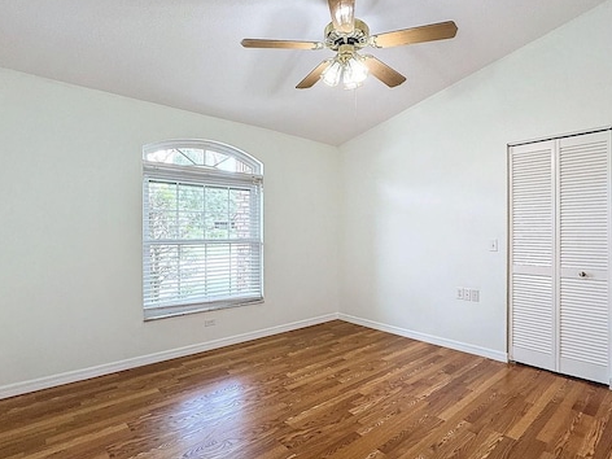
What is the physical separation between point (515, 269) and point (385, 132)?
7.32ft

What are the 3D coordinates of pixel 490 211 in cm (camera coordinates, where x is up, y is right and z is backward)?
(17, 189, -342)

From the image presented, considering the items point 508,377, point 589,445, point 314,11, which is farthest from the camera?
point 508,377

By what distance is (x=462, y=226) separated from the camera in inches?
144

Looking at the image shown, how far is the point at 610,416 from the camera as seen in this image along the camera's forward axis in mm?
2281

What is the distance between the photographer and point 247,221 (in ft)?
13.7

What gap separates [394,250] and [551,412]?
229 centimetres

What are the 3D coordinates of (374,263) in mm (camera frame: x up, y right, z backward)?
(-469, 929, -4570)

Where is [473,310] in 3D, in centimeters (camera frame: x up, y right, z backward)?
(-86, 178, -354)

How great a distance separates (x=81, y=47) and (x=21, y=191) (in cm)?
122

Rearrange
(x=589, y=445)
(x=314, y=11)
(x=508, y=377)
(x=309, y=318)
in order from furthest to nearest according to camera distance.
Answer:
(x=309, y=318)
(x=508, y=377)
(x=314, y=11)
(x=589, y=445)

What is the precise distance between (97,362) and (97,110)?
226 cm

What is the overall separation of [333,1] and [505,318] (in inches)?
124

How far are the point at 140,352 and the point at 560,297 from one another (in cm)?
396

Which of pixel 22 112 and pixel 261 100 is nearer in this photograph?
pixel 22 112

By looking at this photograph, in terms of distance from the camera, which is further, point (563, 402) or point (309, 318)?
point (309, 318)

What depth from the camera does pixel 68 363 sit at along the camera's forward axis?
2982mm

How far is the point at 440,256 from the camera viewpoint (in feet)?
12.6

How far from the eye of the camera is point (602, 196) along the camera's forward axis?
110 inches

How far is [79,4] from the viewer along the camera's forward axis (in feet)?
7.40

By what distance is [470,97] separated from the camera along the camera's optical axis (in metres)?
3.58

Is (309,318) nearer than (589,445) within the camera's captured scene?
No

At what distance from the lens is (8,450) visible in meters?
2.07
